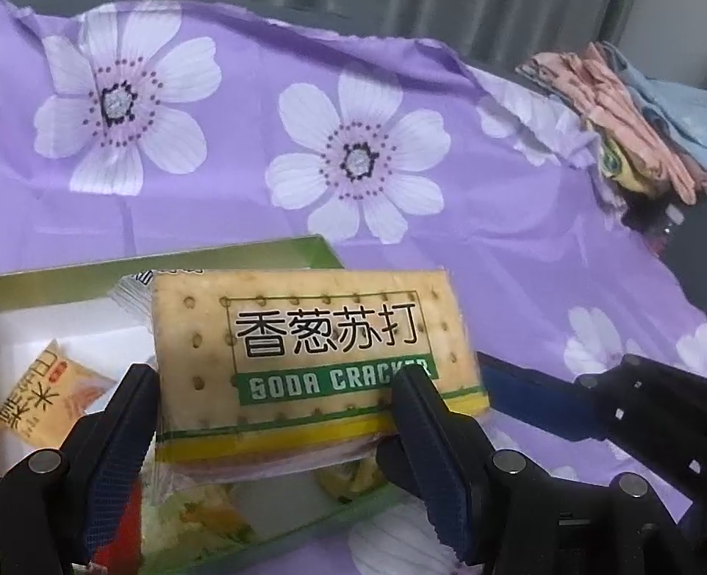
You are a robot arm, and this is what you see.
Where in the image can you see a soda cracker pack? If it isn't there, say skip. (x=320, y=355)
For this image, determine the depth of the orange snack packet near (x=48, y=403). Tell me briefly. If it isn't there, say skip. Maybe 21.6 cm.
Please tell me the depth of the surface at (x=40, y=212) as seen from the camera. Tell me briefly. Depth: 36.1 cm.
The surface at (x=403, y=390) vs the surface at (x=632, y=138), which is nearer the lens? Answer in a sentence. The closer one is the surface at (x=403, y=390).
